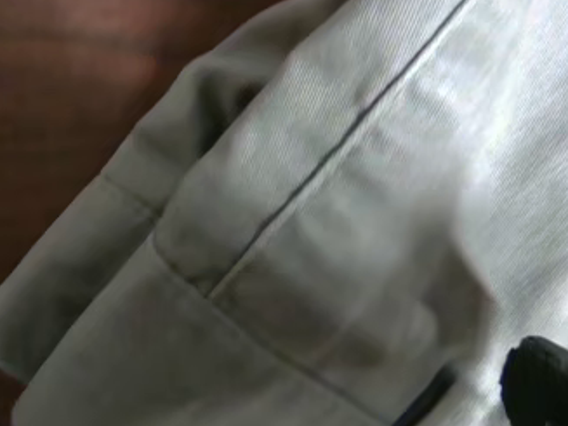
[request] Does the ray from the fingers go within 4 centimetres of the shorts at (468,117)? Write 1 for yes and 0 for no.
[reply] 0
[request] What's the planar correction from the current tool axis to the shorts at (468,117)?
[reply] right 3.3 centimetres; up 4.3 centimetres
